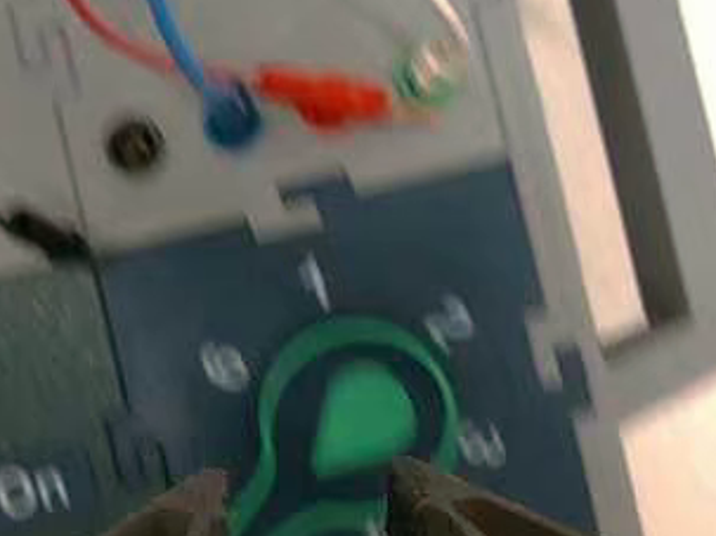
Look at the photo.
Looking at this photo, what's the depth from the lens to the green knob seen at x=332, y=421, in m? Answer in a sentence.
The camera sees the green knob seen at x=332, y=421 at a depth of 0.213m.
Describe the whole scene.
A grey and dark blue panel made of interlocking pieces fills most of the view, with a green dial surrounded by white numbers near the bottom. Red and blue wires with plugs run across the light grey section at the top, and the word "On" is visible at the lower left. Two dark gripper fingertips show at the bottom edge, and a grey frame runs down the right side.
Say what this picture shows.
A blurry close-up of a panel with a green dial marked with numbers, and coloured wires and plugs above it.
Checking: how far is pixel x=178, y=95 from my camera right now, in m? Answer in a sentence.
The depth of pixel x=178, y=95 is 0.234m.
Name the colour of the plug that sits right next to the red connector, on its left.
Blue
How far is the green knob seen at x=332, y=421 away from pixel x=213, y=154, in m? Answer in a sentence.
Measured point to point, the green knob seen at x=332, y=421 and pixel x=213, y=154 are 0.069m apart.
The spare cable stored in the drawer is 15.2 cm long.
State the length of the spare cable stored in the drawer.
The spare cable in the drawer is 15.2 cm long.
